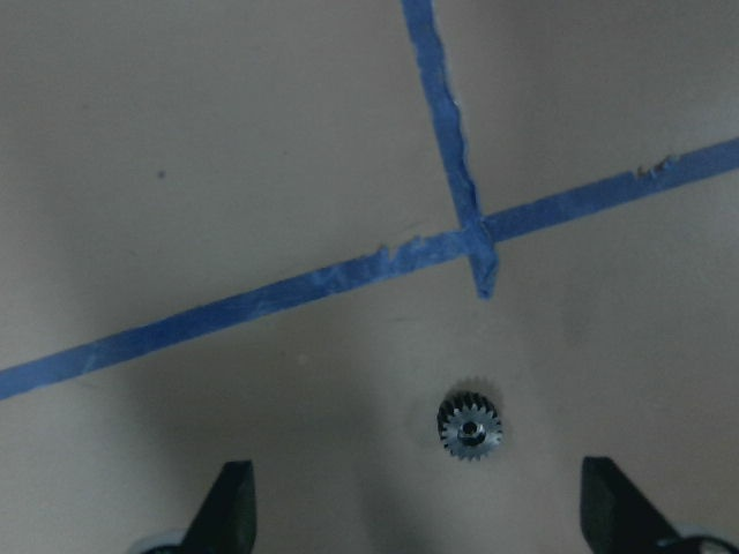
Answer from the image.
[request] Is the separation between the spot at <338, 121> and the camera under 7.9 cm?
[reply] No
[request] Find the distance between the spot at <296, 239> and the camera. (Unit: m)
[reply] About 0.180 m
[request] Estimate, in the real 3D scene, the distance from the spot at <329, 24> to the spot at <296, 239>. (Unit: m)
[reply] About 0.068 m
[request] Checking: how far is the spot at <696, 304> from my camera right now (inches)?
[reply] About 7.3 in
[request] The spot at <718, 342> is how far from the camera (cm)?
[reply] About 19.0 cm
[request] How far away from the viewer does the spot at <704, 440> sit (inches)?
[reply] About 7.8 in
